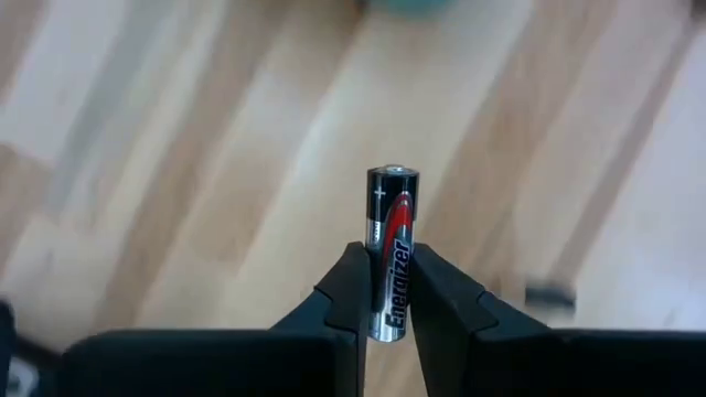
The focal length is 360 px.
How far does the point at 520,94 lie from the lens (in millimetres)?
212

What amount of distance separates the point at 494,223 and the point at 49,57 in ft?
0.95

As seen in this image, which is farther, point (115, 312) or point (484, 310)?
point (115, 312)

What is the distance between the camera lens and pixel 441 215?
0.718 ft

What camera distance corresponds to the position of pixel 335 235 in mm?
221

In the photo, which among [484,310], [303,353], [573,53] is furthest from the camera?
[573,53]

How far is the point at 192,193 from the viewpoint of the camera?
0.724 feet

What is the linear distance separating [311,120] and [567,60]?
0.16 m

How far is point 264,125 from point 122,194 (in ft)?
0.33

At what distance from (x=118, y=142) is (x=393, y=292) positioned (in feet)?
0.69

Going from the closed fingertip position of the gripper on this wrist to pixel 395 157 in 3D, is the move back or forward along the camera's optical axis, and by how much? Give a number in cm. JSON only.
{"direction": "forward", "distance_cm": 10.7}

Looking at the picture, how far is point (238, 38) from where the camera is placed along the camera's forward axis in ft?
0.70

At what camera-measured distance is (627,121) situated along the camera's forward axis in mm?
212

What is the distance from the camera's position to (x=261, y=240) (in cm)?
22.2

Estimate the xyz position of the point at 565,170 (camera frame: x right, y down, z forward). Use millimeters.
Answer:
(127, -20, 215)

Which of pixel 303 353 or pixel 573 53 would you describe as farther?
pixel 573 53

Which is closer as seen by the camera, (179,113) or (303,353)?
(303,353)

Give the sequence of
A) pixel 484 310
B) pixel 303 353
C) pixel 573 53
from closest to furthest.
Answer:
pixel 303 353, pixel 484 310, pixel 573 53

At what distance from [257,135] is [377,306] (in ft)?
0.51

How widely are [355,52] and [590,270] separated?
0.645 feet

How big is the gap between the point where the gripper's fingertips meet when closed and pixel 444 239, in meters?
0.12

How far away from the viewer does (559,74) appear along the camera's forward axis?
21.0cm

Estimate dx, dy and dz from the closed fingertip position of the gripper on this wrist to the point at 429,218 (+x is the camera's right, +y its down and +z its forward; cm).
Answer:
(3.5, -1.0, 11.0)

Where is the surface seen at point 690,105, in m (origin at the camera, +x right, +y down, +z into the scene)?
(0.198, -0.058, 0.210)

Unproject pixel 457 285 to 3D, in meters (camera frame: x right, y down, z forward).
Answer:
(0.022, 0.018, 0.078)

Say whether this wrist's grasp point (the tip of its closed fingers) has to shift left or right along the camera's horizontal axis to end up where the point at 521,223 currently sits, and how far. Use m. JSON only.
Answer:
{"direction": "right", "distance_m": 0.091}

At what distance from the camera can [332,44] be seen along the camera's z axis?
0.21m
